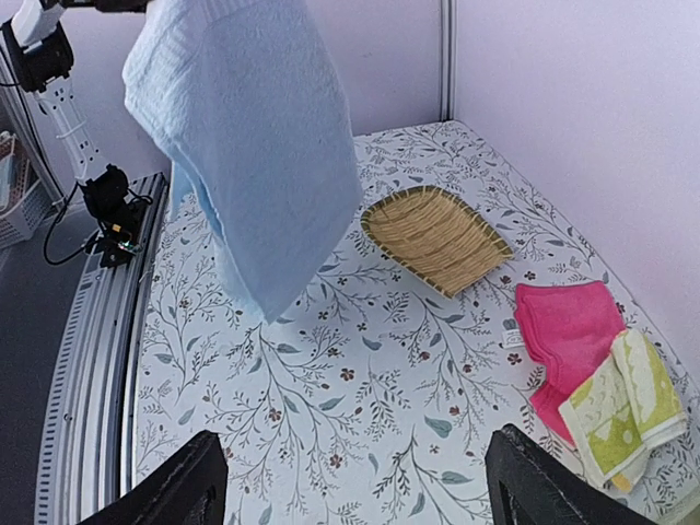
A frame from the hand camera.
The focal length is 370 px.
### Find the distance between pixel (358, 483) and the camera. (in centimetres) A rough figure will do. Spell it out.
Thirty-three centimetres

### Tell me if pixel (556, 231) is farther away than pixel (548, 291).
Yes

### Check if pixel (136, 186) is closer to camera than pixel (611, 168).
No

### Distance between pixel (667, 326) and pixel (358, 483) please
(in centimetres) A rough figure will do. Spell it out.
Forty-five centimetres

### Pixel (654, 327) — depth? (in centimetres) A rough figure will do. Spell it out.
Forty centimetres

